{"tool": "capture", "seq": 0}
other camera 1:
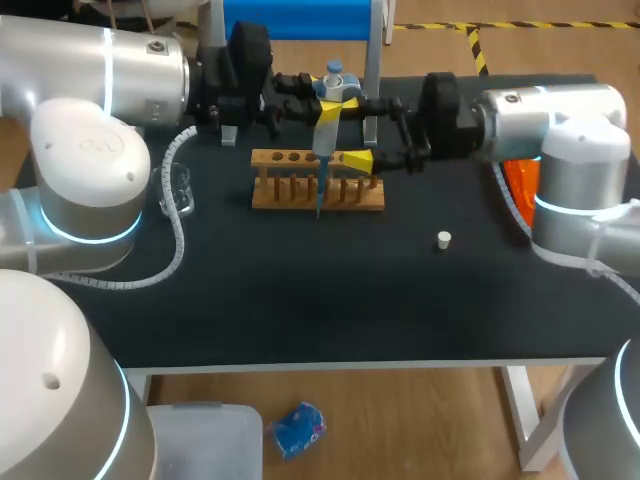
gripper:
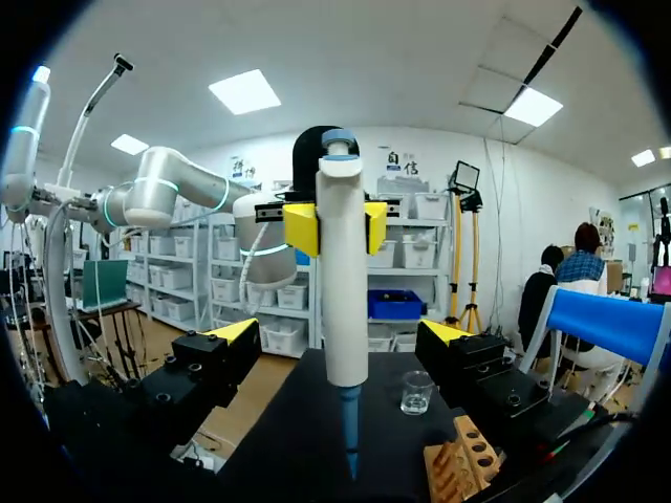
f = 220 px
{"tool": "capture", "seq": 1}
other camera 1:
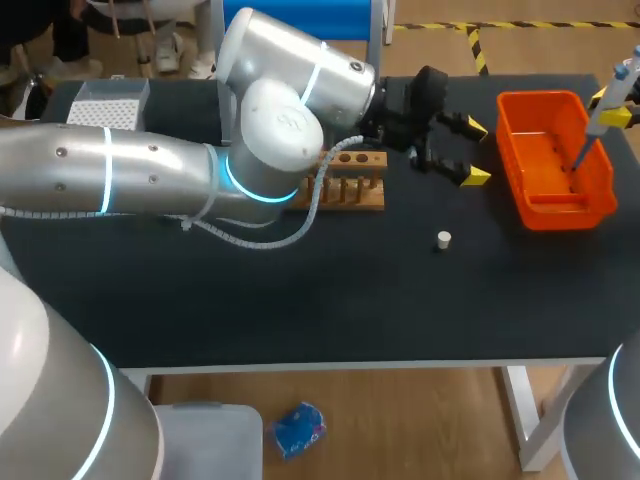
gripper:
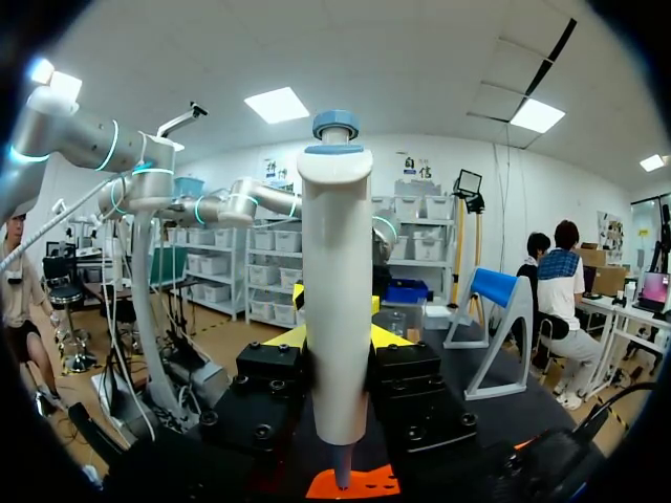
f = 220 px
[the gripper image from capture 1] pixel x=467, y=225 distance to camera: 242 cm
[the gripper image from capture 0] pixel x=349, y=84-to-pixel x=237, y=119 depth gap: 46 cm
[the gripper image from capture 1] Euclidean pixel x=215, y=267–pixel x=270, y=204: 257 cm
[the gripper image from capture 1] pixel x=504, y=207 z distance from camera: 231 cm
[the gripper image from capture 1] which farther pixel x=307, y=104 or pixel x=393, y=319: pixel x=307, y=104
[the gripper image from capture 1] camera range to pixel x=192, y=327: 209 cm
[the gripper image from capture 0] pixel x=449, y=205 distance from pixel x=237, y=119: 254 cm
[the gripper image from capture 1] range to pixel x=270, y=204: 85 cm
